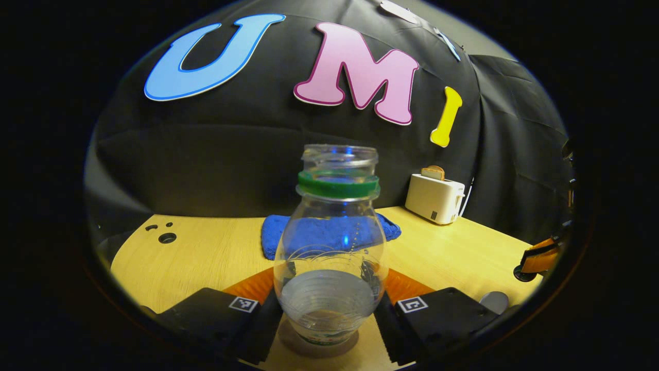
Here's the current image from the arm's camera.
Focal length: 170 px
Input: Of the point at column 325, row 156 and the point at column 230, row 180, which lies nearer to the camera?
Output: point at column 325, row 156
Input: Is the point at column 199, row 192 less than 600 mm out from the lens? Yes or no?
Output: Yes.
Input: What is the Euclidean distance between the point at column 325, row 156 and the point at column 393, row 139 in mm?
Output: 382
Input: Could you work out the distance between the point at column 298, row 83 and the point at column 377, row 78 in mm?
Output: 190
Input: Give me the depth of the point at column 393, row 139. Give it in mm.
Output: 398
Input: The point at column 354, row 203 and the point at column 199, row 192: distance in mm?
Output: 361
